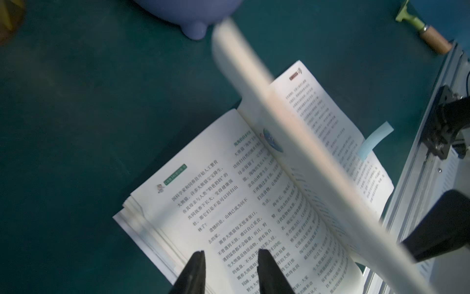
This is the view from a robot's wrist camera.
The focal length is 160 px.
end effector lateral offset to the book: right 1.9 inches
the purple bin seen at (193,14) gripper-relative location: left 1.9 inches, up 5.4 inches and forward 7.2 inches
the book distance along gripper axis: 4.4 inches
